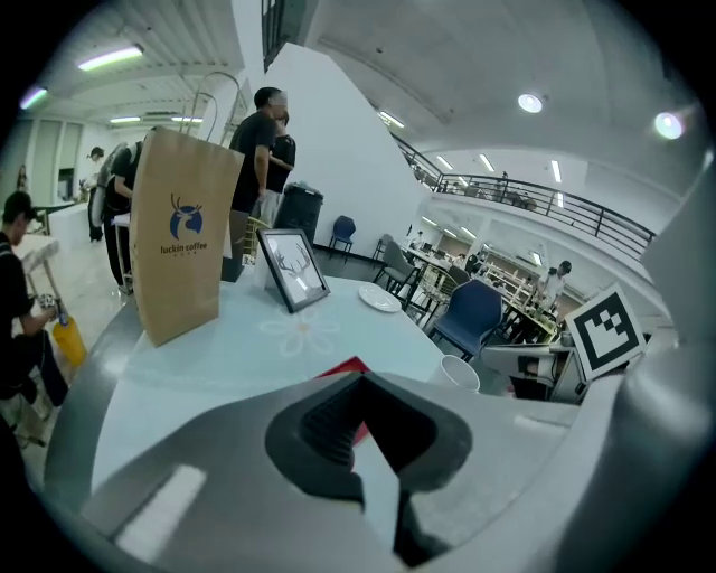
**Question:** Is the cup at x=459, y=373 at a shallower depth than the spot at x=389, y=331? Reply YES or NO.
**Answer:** YES

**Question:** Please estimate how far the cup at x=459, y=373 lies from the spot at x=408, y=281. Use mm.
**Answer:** 1667 millimetres

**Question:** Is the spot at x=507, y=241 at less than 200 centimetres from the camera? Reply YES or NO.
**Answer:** NO

